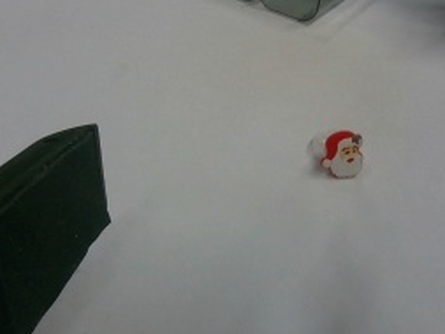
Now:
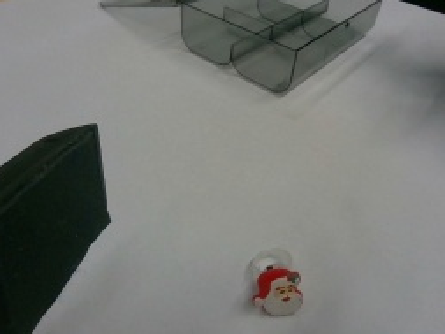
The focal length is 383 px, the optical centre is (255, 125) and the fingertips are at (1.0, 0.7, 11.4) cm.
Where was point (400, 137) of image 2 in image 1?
[419, 55]
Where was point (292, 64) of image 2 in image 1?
out of view
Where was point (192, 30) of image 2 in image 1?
out of view
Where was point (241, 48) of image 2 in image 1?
out of view
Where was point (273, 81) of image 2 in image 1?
[300, 11]
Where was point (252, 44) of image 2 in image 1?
out of view
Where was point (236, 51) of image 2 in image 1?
out of view
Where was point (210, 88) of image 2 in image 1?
[241, 20]
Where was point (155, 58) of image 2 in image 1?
out of view
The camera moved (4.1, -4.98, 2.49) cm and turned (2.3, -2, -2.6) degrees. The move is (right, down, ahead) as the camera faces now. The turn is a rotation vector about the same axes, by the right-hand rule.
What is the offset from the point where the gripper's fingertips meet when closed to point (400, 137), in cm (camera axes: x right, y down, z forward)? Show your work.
Same point in image 1: (419, 55)
Lens distortion: small
With the camera's turn undone = (419, 55) rotated by (-2.3, 2, 2.6) degrees = (437, 78)
Parallax in y = 78 - 137 = -59 px
Pixels from centre = 78 - 125 = -47 px
Depth = (focal length × move down - pixels from centre × move ahead) / parallax = (383 × (-4.98) - (-47) × 2.49) / (-59) = (-1907.34 - (-117.03)) / (-59) = -1790.31 / (-59) = 30.3 cm
Right of the camera = (x - centre x) × depth / focal length = (400 - 255) × 30.3 / 383 = 11.5 cm
Down from the camera = (y - centre y) × depth / focal length = (137 - 125) × 30.3 / 383 = 0.9 cm
Offset = (right, down, depth) - fingertips = (11.5, 0.9, 30.3) - (1.0, 0.7, 11.4) = (10.5, 0.2, 18.9) cm
Between the fingers? no
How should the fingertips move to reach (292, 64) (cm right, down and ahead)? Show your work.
Same point in image 1: out of view, so can't triangulate
Depth by eye ≈ 29.8 cm
Right of the camera = (x - centre x) × depth / focal length = (292 - 255) × 29.8 / 383 = 2.9 cm
Down from the camera = (y - centre y) × depth / focal length = (64 - 125) × 29.8 / 383 = -4.7 cm
Offset = (right, down, depth) - fingertips = (2.9, -4.7, 29.8) - (1.0, 0.7, 11.4) = (1.9, -5.4, 18.4) cm
Between the fingers? no
